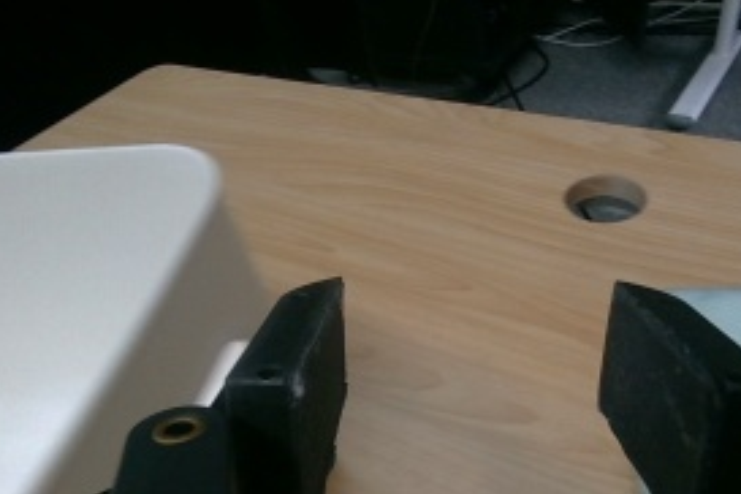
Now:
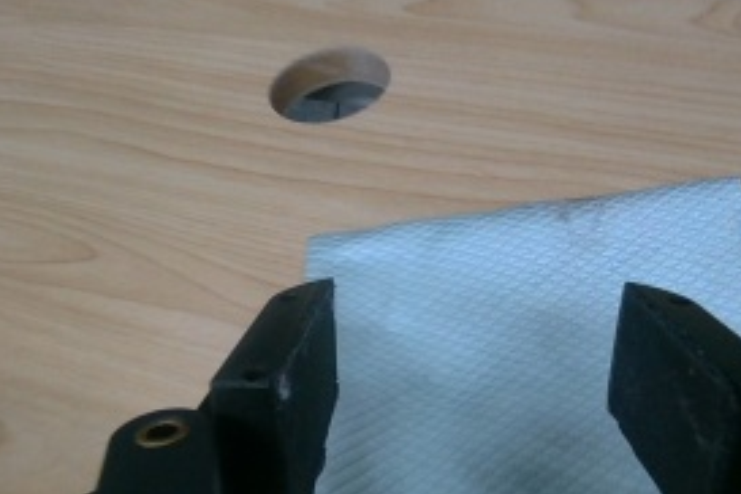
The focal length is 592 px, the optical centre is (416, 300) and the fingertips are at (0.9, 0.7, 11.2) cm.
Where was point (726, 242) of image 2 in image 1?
out of view
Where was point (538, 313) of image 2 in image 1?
out of view
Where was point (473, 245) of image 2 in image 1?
[728, 305]
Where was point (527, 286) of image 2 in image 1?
out of view
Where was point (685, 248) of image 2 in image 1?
out of view
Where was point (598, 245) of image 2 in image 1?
out of view
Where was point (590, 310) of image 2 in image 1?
out of view
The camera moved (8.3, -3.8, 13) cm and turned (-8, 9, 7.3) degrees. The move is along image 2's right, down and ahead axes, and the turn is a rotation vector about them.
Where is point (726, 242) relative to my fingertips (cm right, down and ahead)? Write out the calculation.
Match in image 1: out of view, so can't triangulate
Estimated depth ≈ 15.5 cm
Right of the camera = (x - centre x) × depth / focal length = (726 - 416) × 15.5 / 592 = 8.1 cm
Down from the camera = (y - centre y) × depth / focal length = (242 - 300) × 15.5 / 592 = -1.5 cm
From the fingertips = (right, down, depth) - fingertips = (8.1, -1.5, 15.5) - (0.9, 0.7, 11.2) = (7.2, -2.2, 4.3) cm
Between the fingers? no
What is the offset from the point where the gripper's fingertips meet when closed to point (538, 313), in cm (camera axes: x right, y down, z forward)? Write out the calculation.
Match in image 1: out of view, so can't triangulate
Estimated depth ≈ 15.3 cm
Right of the camera = (x - centre x) × depth / focal length = (538 - 416) × 15.3 / 592 = 3.2 cm
Down from the camera = (y - centre y) × depth / focal length = (313 - 300) × 15.3 / 592 = 0.3 cm
From the fingertips = (right, down, depth) - fingertips = (3.2, 0.3, 15.3) - (0.9, 0.7, 11.2) = (2.3, -0.4, 4.1) cm
Between the fingers? no
